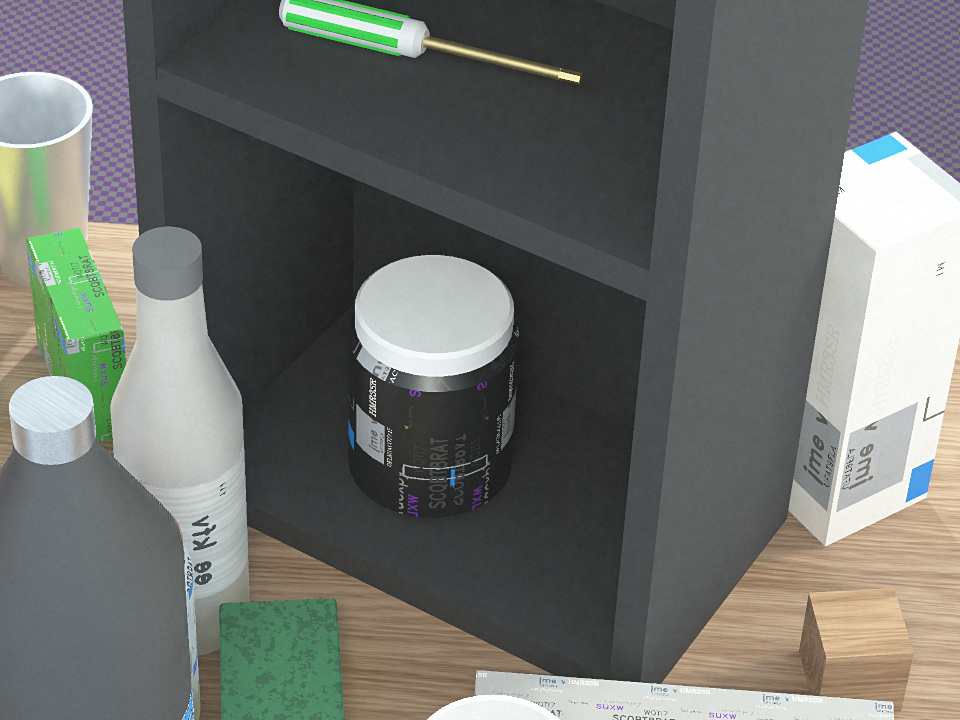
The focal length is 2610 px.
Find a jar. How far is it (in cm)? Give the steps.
Position in the image: (432, 386)
Edge pixels: (433, 255), (433, 516)
Size in the image = 516 − 255 = 261 px
Physical size ≈ 13.0 cm
Distance = focal length × physical size ÷ size in the image = 2610 × 13.0 ÷ 261 = 130.0 cm
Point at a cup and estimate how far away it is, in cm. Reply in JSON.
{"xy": [41, 170], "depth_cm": 140.0}
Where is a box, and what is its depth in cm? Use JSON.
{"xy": [76, 319], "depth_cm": 133.3}
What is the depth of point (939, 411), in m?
1.32
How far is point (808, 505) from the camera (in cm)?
133.3
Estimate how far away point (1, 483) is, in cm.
96.0
